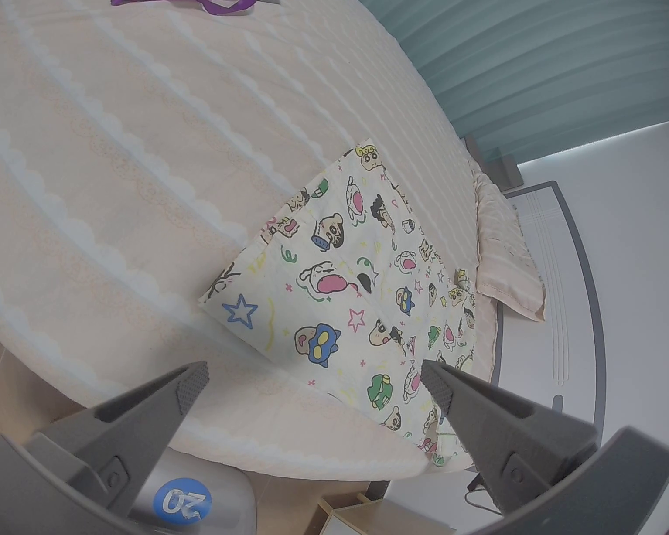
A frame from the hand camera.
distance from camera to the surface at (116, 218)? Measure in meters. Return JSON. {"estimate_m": 0.113}
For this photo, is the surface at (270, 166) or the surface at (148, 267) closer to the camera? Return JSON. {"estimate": "surface at (148, 267)"}
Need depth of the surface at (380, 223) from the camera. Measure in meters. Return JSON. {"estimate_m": 0.322}
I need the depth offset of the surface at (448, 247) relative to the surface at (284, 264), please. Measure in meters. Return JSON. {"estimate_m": 0.335}
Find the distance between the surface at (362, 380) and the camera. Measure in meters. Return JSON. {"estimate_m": 0.247}
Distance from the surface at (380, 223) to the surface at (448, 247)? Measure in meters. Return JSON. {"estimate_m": 0.299}
